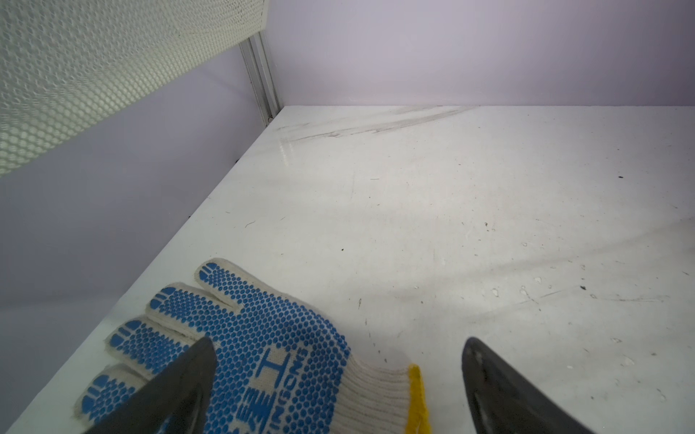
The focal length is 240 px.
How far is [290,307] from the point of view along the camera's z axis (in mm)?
176

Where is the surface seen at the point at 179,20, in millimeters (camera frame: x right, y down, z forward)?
(-89, -99, 134)

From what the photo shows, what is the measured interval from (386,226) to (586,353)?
0.484 feet

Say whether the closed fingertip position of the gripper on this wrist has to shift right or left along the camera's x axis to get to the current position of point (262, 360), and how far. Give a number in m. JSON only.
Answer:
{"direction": "left", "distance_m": 0.050}

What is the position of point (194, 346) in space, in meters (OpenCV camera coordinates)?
(-0.052, 0.044, 0.087)

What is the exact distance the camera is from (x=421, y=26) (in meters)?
0.340

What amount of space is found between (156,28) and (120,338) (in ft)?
0.640

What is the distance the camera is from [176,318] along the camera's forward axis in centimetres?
18.2

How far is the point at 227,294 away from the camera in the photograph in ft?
0.634

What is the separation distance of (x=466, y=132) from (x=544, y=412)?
0.309m

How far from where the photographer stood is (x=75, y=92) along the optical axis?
102 mm

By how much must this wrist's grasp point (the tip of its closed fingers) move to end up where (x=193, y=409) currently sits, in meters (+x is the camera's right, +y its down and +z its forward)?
(-0.049, 0.011, -0.013)

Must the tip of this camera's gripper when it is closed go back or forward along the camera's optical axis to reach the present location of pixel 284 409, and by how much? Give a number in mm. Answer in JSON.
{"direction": "forward", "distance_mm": 44}

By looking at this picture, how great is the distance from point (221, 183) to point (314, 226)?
0.149 meters

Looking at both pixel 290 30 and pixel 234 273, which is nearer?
pixel 234 273

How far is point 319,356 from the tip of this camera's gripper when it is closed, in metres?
0.070

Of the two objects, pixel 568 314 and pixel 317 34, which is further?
pixel 317 34

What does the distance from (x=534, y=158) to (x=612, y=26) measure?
194 mm

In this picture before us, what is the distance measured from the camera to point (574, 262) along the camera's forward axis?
7.14 inches

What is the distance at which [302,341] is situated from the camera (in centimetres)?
16.2

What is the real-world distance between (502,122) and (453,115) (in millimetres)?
62

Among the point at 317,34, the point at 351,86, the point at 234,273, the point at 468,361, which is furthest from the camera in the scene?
the point at 351,86

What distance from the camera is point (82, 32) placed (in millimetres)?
95

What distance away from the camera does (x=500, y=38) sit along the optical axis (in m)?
0.325

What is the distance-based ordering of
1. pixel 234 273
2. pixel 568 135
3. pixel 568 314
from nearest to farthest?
pixel 568 314 → pixel 234 273 → pixel 568 135

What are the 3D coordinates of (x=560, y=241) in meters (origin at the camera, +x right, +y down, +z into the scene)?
(0.175, 0.021, 0.194)

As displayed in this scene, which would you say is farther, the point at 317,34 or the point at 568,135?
the point at 317,34
